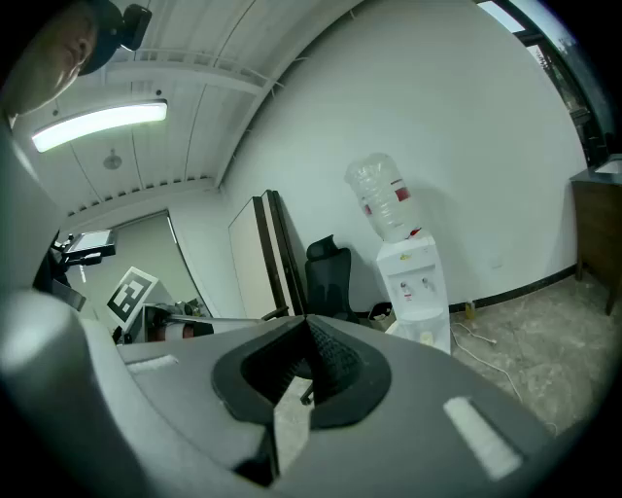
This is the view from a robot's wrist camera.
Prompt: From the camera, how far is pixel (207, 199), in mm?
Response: 2220 mm

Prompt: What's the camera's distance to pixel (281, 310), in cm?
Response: 109.4 cm

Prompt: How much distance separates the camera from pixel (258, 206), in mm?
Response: 1462 mm

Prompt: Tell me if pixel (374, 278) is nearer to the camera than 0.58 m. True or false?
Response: false

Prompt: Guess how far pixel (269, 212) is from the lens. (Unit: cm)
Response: 144.4 cm

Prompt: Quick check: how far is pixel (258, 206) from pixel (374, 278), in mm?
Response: 1337 mm

